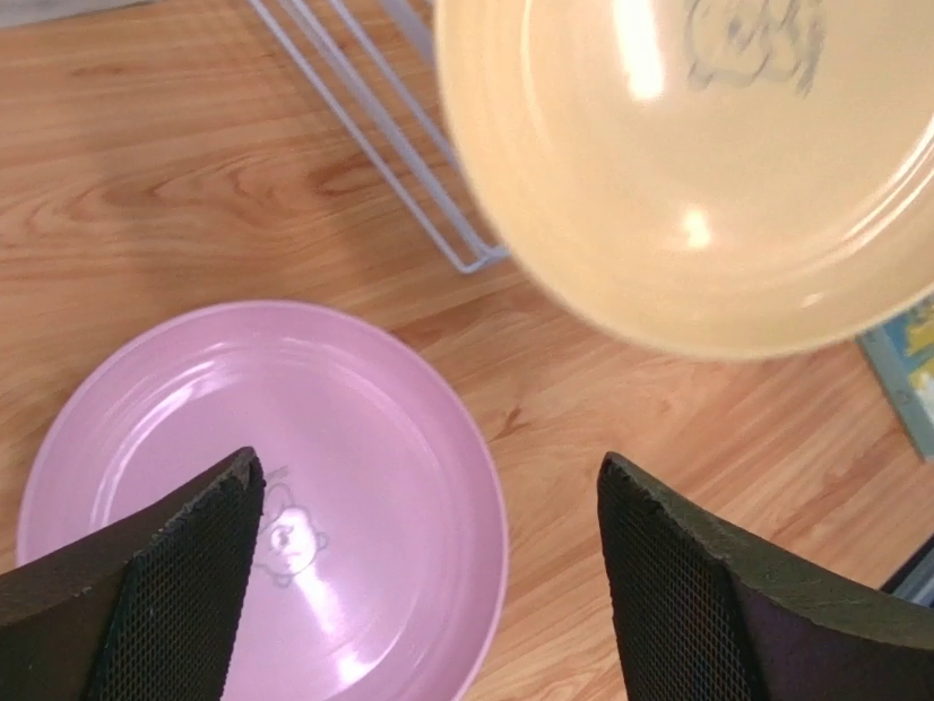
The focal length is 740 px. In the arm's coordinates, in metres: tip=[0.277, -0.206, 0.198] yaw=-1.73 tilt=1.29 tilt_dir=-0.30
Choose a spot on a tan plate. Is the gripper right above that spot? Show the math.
Tan plate: pixel (760, 135)
Spot straight below the gripper: (245, 573)
Error right in the image ~ 0.115 m
Error up in the image ~ 0.123 m
Image right, in the arm's axes = (cos(yaw), sin(yaw)) = (cos(-1.73), sin(-1.73)) = (-0.159, -0.987)
Image up, in the arm's axes = (-sin(yaw), cos(yaw)) = (0.987, -0.159)
Move = error right * image right + error up * image up = 0.115 * (-0.159, -0.987) + 0.123 * (0.987, -0.159) = (0.103, -0.133) m
New position = tip + move = (0.277, -0.206) + (0.103, -0.133) = (0.380, -0.339) m
Distance to move = sqrt(0.103**2 + (-0.133)**2) = 0.168 m
Lined up (within 0.02 m)? 0.168 >= 0.02, so no
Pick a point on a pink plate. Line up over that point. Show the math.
Pink plate: pixel (277, 378)
Spot straight below the gripper: (245, 573)
Error right in the image ~ 0.003 m
Error up in the image ~ 0.083 m
Image right, in the arm's axes = (cos(yaw), sin(yaw)) = (cos(-1.73), sin(-1.73)) = (-0.159, -0.987)
Image up, in the arm's axes = (-sin(yaw), cos(yaw)) = (0.987, -0.159)
Move = error right * image right + error up * image up = 0.003 * (-0.159, -0.987) + 0.083 * (0.987, -0.159) = (0.081, -0.016) m
New position = tip + move = (0.277, -0.206) + (0.081, -0.016) = (0.358, -0.222) m
Distance to move = sqrt(0.081**2 + (-0.016)**2) = 0.083 m
Lined up to begin with (within 0.02 m)? 0.083 >= 0.02, so no
